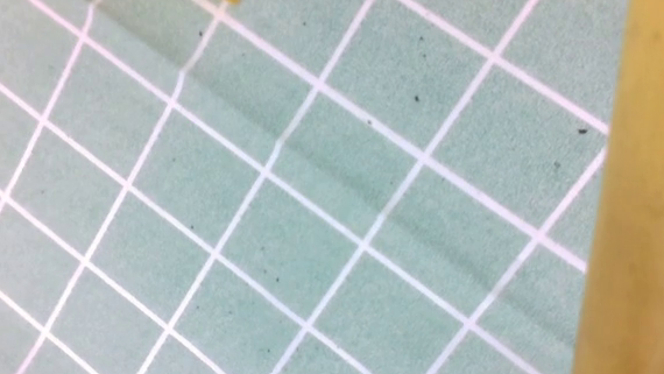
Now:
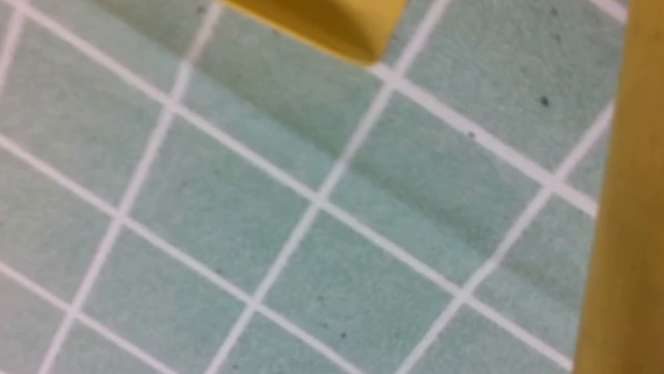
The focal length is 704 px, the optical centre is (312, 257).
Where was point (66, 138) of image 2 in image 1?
[98, 126]
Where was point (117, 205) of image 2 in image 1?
[126, 176]
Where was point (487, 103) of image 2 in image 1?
[377, 101]
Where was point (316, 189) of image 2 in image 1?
[263, 163]
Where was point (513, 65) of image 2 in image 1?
[393, 75]
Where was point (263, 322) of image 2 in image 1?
[221, 268]
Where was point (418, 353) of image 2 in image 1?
[331, 293]
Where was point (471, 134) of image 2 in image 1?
[367, 123]
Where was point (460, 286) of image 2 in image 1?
[361, 237]
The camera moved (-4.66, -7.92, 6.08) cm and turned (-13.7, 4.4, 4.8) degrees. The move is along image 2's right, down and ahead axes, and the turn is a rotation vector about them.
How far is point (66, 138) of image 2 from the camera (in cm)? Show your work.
In image 1: (98, 126)
Lens distortion: small
With the camera's turn undone = (98, 126) rotated by (13.7, -4.4, -4.8) degrees = (-1, -43)
Disparity in y = -43 - 138 = -181 px
Pixels from centre = -43 - 257 = -300 px
Depth = (focal length × move down - pixels from centre × move ahead) / disparity = (704 × (-7.92) - (-300) × 6.08) / (-181) = (-5575.68 - (-1824)) / (-181) = -3751.68 / (-181) = 20.7 cm
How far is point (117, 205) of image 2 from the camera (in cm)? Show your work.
In image 1: (126, 176)
Lens distortion: small
With the camera's turn undone = (126, 176) rotated by (13.7, -4.4, -4.8) degrees = (40, 13)
Disparity in y = 13 - 205 = -192 px
Pixels from centre = 13 - 257 = -244 px
Depth = (focal length × move down - pixels from centre × move ahead) / disparity = (704 × (-7.92) - (-244) × 6.08) / (-192) = (-5575.68 - (-1483.52)) / (-192) = -4092.16 / (-192) = 21.3 cm
